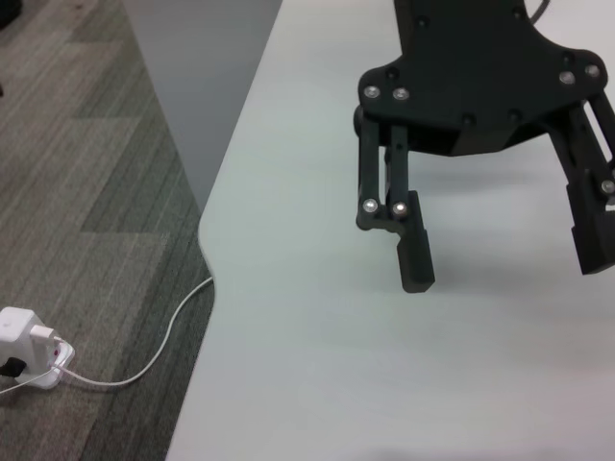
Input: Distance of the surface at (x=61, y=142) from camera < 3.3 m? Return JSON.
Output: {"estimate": true}
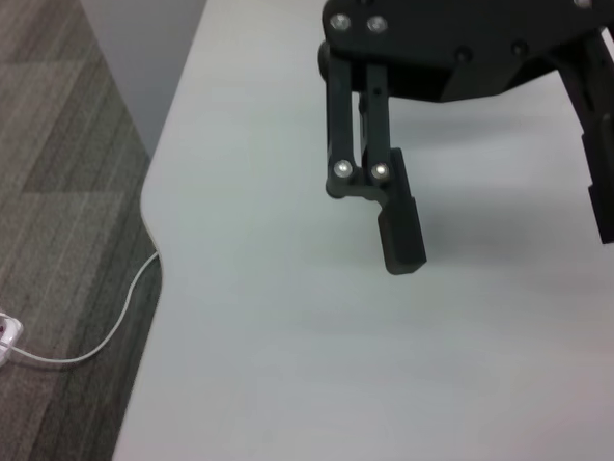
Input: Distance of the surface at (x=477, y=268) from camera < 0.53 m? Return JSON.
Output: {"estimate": true}
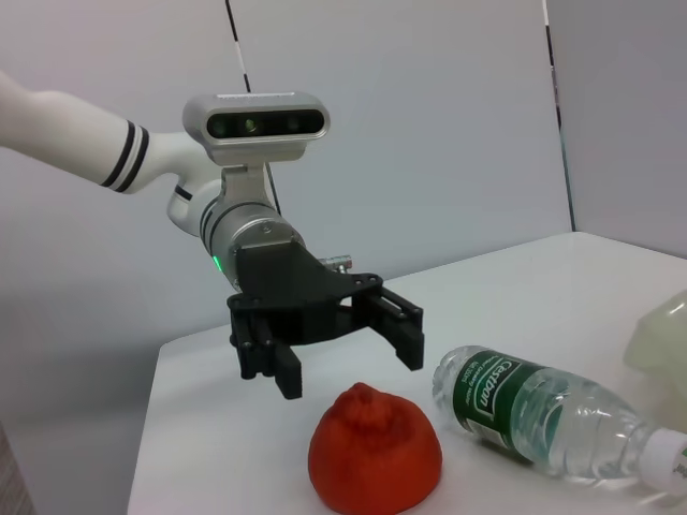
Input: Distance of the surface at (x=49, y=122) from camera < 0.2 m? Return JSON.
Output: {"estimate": false}
